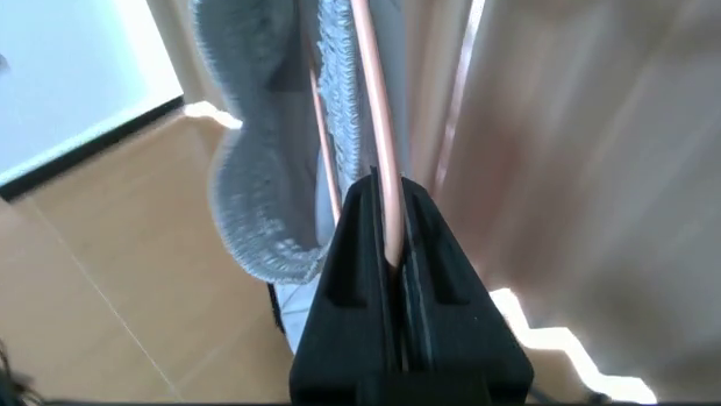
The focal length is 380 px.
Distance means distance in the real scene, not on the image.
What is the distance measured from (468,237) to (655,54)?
0.594 metres

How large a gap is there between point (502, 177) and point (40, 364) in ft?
4.639

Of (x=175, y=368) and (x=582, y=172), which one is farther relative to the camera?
(x=175, y=368)

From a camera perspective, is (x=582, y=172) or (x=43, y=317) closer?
(x=582, y=172)

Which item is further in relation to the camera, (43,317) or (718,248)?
(43,317)

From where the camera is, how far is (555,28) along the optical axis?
1.869 feet

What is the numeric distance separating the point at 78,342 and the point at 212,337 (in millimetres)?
427

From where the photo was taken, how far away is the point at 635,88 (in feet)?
1.830

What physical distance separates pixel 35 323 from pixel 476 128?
4.751 feet

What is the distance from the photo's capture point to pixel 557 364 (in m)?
1.013

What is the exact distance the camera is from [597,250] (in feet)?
2.568

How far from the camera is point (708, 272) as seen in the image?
66.4 cm

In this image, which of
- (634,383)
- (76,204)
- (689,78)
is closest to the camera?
(689,78)

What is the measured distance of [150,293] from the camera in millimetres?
1212

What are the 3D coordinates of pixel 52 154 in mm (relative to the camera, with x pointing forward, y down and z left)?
(1552, -207, 1302)

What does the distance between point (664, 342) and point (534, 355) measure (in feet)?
1.022

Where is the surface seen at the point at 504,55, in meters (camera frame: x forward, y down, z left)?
(0.639, -0.253, -0.246)

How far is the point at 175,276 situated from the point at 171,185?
1.364ft

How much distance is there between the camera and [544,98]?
2.131 ft

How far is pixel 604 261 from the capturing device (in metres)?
0.790

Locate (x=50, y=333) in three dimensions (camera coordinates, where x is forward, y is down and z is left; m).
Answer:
(1.154, 0.411, 0.977)

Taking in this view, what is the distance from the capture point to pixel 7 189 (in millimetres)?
1496

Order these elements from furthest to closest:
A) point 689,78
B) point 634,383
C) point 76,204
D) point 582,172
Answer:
1. point 76,204
2. point 634,383
3. point 582,172
4. point 689,78
